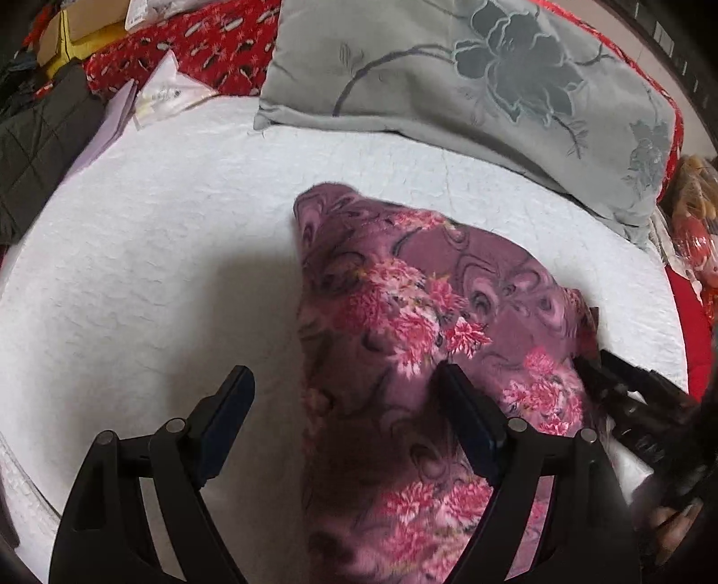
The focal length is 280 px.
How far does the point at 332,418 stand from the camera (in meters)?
0.091

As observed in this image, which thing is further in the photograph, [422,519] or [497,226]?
[497,226]

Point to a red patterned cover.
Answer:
(180, 50)

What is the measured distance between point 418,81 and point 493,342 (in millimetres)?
259

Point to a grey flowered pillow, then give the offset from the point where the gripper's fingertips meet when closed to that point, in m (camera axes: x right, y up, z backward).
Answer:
(471, 81), offset (0.132, 0.259, -0.074)

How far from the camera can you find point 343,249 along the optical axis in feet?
0.410

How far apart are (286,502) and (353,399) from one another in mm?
79

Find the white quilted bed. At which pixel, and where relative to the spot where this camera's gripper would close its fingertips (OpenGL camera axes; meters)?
(157, 270), offset (-0.137, 0.052, -0.036)

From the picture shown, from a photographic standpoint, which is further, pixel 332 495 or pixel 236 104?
pixel 236 104

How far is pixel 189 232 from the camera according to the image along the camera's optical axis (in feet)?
0.607

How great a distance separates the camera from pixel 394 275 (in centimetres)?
11.9

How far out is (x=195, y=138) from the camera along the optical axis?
0.855 ft

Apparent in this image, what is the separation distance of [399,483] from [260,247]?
163 mm

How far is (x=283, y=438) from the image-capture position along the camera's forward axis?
0.416ft

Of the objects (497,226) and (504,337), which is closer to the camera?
(504,337)

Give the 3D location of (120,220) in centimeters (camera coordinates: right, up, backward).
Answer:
(-21.2, 6.9, -18.8)

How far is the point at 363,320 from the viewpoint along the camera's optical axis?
107 millimetres

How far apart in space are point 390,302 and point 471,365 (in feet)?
0.148

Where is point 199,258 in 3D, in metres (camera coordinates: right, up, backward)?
(-0.103, 0.025, -0.174)

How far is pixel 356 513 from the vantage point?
0.078 metres
